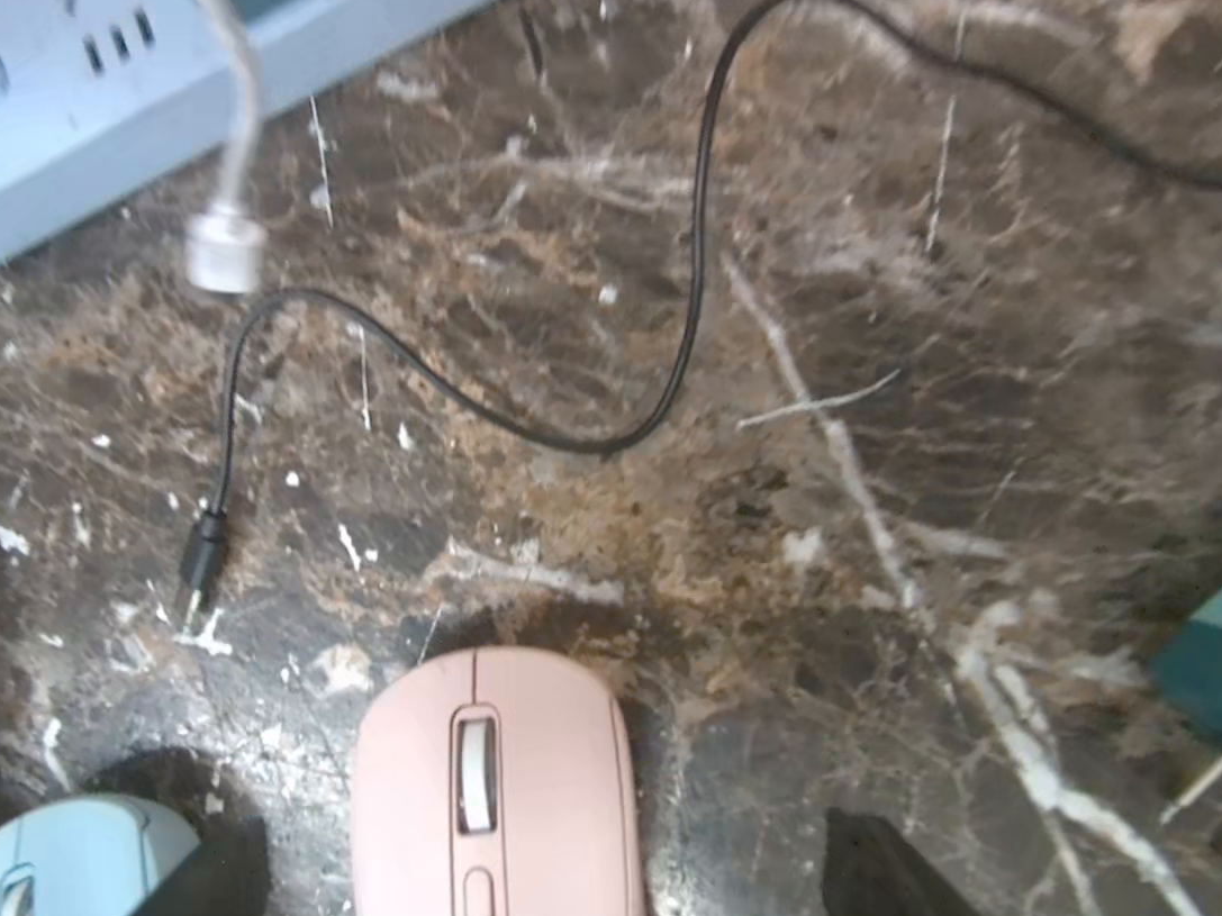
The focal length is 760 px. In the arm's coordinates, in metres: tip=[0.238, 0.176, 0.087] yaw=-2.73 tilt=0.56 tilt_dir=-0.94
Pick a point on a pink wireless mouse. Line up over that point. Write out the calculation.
Pink wireless mouse: pixel (496, 855)
Going straight down, the gripper lands at: (588, 734)
Offset right in the image ≈ -0.017 m
Offset up in the image ≈ -0.019 m
Image right, in the arm's axes = (cos(yaw), sin(yaw)) = (cos(-2.73), sin(-2.73)) = (-0.916, -0.400)
Image up, in the arm's axes = (-sin(yaw), cos(yaw)) = (0.400, -0.916)
Move = offset right × image right + offset up × image up = -0.017 × (-0.916, -0.400) + (-0.019) × (0.400, -0.916) = (0.008, 0.024) m
New position = tip + move = (0.238, 0.176) + (0.008, 0.024) = (0.246, 0.200) m
Distance to move = √(0.008² + 0.024²) = 0.025 m
Lined up to begin with (within 0.02 m)? 0.025 ≥ 0.02, so no
